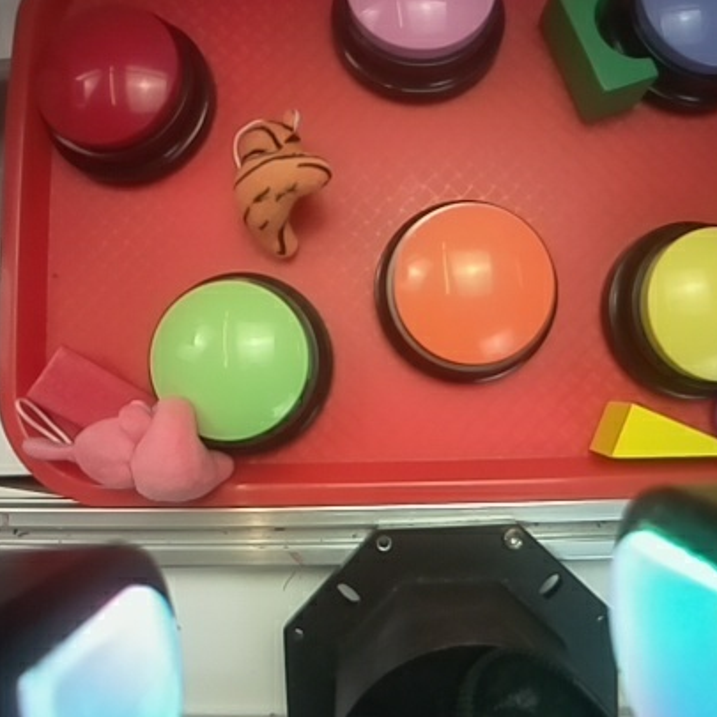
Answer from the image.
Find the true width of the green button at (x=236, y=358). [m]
0.071 m
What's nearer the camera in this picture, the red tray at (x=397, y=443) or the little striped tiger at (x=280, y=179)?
the little striped tiger
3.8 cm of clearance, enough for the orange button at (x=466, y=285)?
no
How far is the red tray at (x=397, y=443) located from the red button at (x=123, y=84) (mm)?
210 mm
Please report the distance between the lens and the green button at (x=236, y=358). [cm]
25.5 cm
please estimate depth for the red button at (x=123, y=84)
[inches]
10.1 in
